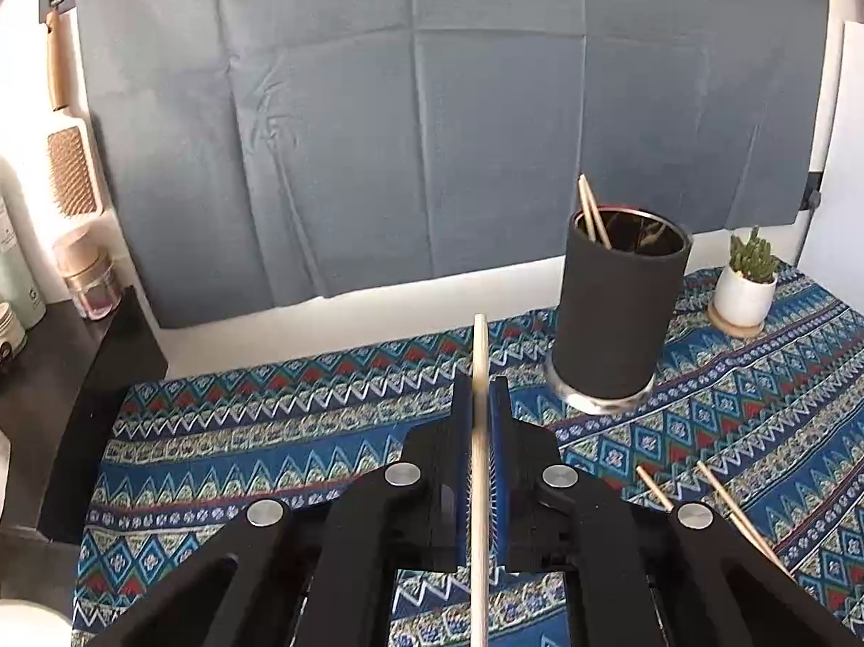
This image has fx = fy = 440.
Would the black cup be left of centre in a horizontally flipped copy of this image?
yes
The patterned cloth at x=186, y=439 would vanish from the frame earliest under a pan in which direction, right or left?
right
